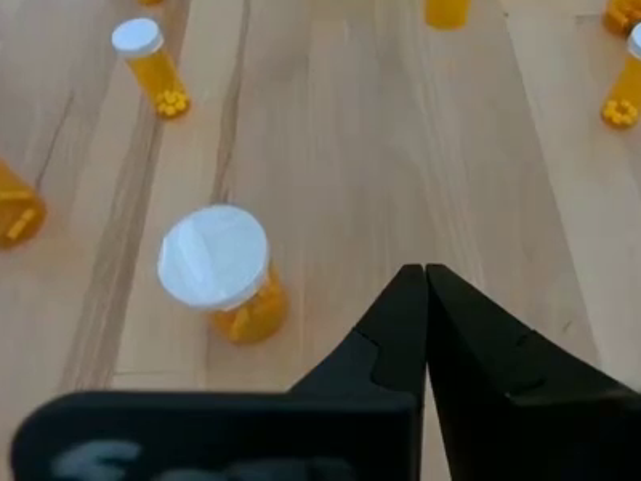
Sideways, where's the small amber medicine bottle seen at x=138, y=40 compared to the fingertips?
142 millimetres to the left
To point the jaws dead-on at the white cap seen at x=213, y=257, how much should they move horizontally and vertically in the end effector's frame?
75 millimetres to the left / 42 millimetres down
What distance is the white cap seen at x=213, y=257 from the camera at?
209 millimetres
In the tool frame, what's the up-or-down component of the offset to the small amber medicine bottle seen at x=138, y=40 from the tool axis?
34 millimetres up
